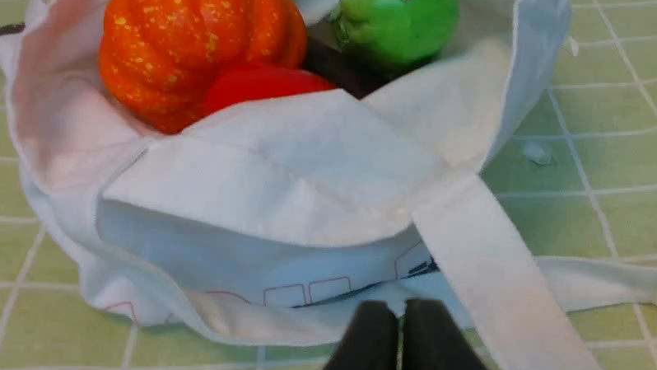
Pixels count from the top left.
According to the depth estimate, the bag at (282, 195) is 10in from the camera.
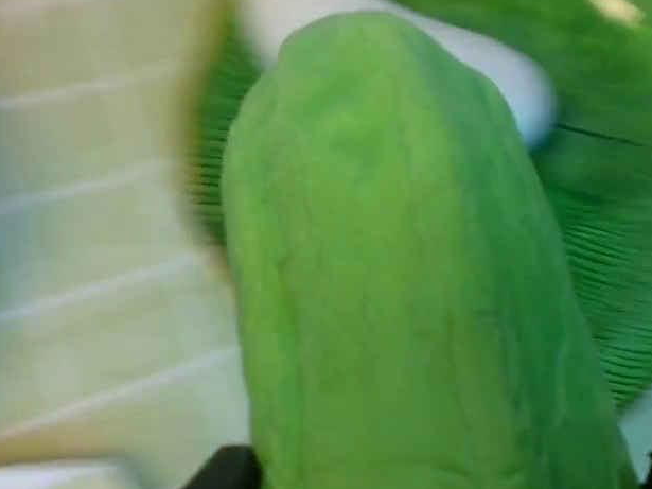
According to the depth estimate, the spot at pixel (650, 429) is 15in from the camera.
